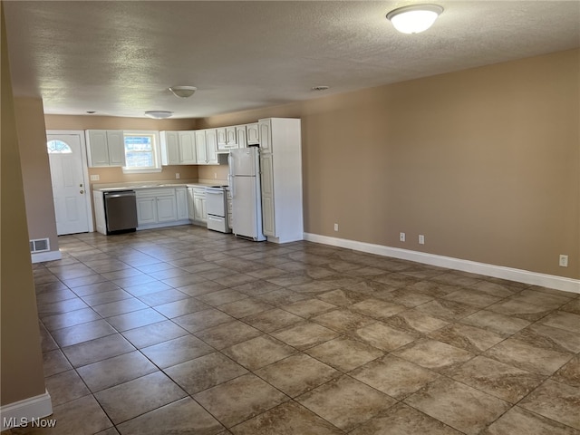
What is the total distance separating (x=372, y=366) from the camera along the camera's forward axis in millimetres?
2891

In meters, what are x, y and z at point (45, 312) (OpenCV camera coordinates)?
(-2.44, 0.95, 4.15)

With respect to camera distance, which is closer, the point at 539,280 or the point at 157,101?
the point at 539,280

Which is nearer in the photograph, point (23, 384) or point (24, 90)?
point (23, 384)

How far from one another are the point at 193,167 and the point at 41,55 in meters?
6.59

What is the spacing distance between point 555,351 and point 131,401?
2944 millimetres

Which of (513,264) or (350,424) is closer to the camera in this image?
(350,424)

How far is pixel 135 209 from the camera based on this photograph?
27.9 feet

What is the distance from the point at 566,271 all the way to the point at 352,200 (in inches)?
117

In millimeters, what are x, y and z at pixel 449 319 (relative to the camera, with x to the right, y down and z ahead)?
(1401, 898, 3658)

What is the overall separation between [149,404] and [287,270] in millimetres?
3034

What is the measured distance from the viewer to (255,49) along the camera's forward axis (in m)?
3.58

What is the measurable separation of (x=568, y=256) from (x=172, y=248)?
551cm

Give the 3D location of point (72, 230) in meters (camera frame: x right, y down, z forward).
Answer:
(-4.42, 0.27, 8.46)

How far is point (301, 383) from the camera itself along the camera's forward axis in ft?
8.84

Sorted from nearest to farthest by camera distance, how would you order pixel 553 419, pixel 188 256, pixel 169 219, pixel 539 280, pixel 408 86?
pixel 553 419, pixel 539 280, pixel 408 86, pixel 188 256, pixel 169 219

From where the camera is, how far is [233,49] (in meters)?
3.56

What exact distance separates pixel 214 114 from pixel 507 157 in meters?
6.03

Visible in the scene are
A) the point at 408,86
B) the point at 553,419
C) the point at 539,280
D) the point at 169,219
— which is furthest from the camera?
the point at 169,219

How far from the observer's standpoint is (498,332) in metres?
3.37

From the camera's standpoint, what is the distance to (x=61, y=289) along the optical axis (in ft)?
16.0

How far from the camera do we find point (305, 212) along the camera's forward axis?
7.29 m

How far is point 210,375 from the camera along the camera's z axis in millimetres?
2828
